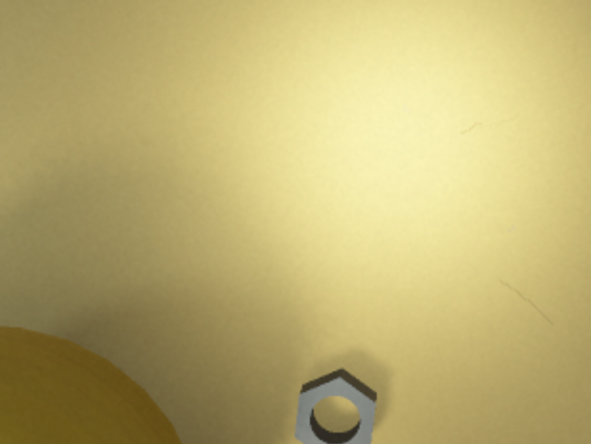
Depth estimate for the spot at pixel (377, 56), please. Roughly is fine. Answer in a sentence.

Seen from the camera, the spot at pixel (377, 56) lies at a depth of 20 centimetres.

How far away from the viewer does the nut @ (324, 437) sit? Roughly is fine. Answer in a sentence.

The range from the camera to the nut @ (324, 437) is 20 centimetres.

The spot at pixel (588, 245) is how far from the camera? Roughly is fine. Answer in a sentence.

Measured from the camera, the spot at pixel (588, 245) is 20 centimetres away.

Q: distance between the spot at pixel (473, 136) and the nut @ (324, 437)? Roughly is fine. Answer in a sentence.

distance from the spot at pixel (473, 136) to the nut @ (324, 437) is roughly 6 centimetres

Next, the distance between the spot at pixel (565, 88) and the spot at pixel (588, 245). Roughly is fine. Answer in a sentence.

The straight-line distance between the spot at pixel (565, 88) and the spot at pixel (588, 245) is 3 centimetres.

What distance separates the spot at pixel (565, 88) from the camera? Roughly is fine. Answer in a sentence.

From the viewpoint of this photo, the spot at pixel (565, 88) is 19 centimetres away.

